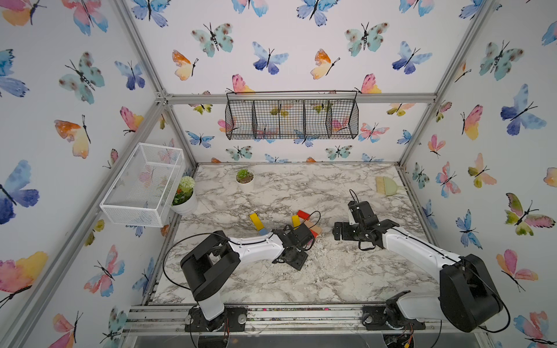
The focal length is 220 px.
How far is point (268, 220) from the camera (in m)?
1.01
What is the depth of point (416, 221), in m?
1.00
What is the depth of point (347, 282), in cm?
84.0
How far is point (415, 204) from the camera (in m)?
1.10
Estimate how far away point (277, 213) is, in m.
1.03
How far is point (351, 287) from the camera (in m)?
0.82
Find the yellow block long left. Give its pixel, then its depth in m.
(259, 226), 0.983 m
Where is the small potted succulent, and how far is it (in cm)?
(244, 177), 105.8 cm
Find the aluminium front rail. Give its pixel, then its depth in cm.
(345, 317), 76.3 cm
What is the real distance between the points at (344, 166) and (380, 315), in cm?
72.4
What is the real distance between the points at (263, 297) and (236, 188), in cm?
53.2
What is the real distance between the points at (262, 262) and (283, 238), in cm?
28.4
